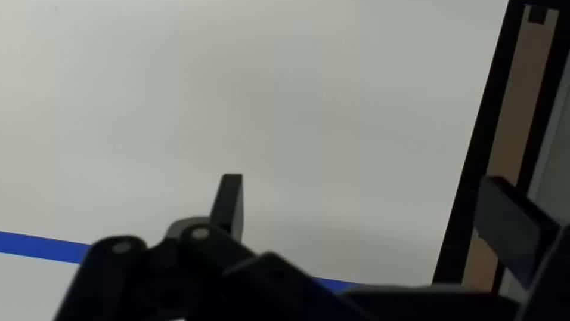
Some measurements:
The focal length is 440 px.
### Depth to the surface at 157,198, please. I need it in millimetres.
466

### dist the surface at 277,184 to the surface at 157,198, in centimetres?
12.9

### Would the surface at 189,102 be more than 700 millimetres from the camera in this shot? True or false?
false

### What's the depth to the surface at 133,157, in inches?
17.8

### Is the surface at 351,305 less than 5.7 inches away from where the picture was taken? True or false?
true

